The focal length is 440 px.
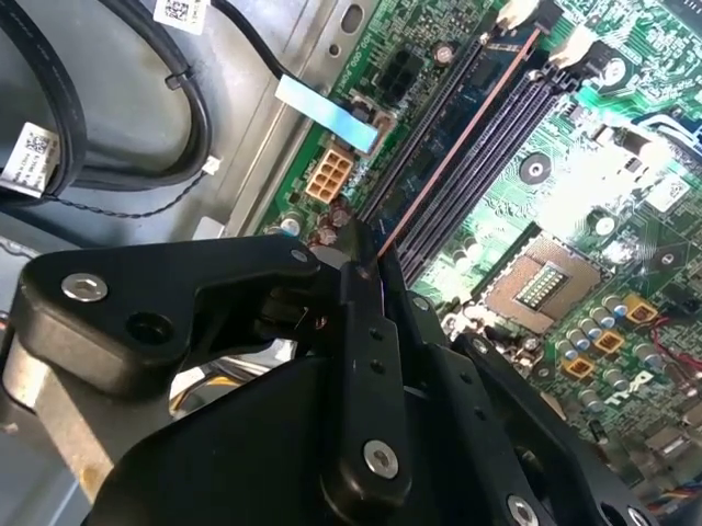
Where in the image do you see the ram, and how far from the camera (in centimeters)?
(461, 137), 13.8 centimeters

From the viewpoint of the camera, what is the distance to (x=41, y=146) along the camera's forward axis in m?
0.154

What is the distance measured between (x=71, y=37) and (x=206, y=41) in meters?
0.050

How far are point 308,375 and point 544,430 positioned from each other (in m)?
0.052

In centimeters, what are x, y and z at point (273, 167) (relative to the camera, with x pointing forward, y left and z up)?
(17.4, 3.1, 3.8)

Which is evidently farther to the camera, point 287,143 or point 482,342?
point 287,143

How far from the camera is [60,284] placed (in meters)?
0.067

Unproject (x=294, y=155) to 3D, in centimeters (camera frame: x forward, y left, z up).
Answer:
(16.5, 2.1, 4.1)

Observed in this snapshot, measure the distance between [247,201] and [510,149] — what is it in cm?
10.5

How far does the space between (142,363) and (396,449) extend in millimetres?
40

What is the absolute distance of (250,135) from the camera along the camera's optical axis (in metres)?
0.172

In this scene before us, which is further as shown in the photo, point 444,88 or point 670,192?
point 670,192

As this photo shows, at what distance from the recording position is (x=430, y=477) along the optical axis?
71 millimetres

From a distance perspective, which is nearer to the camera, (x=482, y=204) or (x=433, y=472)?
(x=433, y=472)

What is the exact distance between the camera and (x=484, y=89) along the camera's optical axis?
13.5 centimetres

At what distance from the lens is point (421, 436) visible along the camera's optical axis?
7.9 cm

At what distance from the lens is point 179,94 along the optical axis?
16.7cm

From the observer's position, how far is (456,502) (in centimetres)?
6.7
